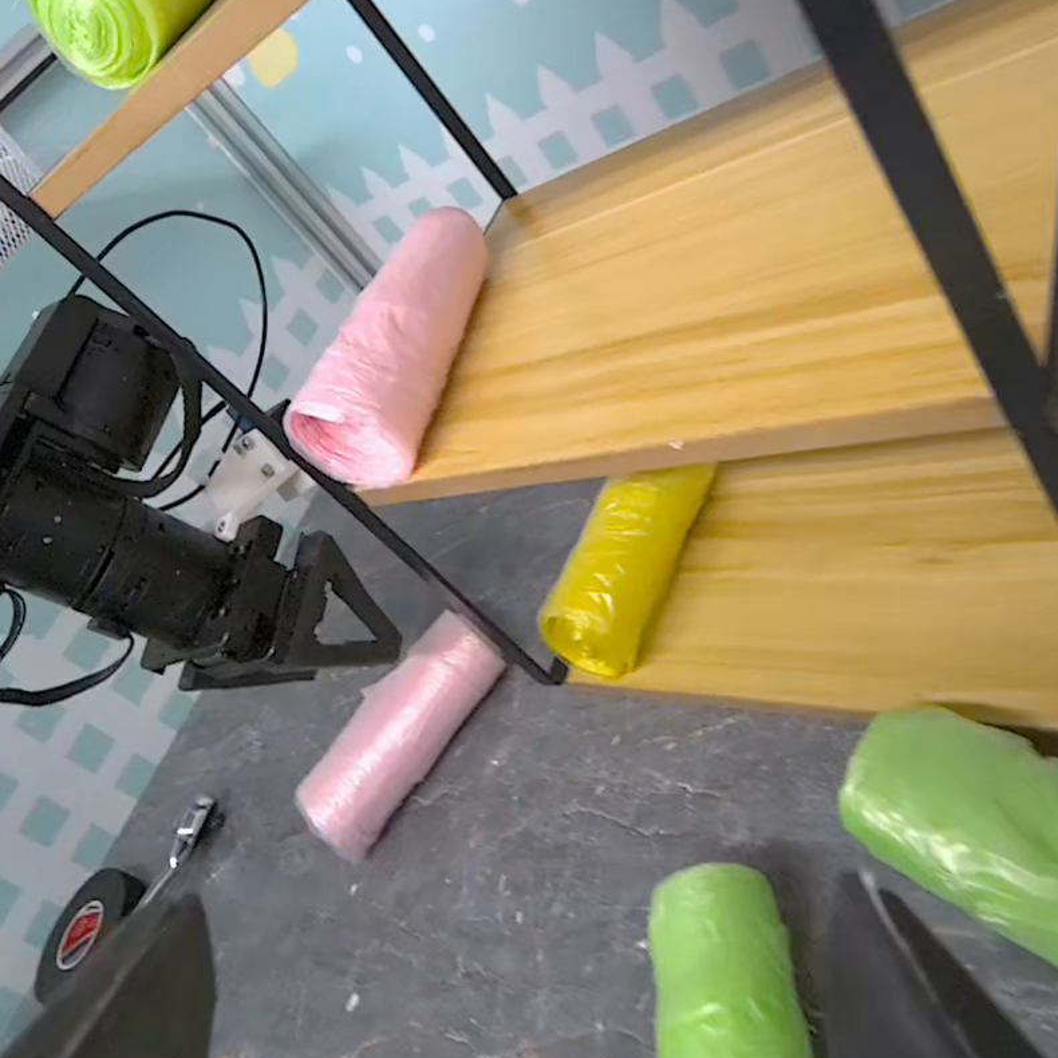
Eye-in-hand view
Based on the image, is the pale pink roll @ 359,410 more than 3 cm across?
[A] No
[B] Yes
B
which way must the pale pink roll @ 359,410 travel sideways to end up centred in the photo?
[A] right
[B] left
A
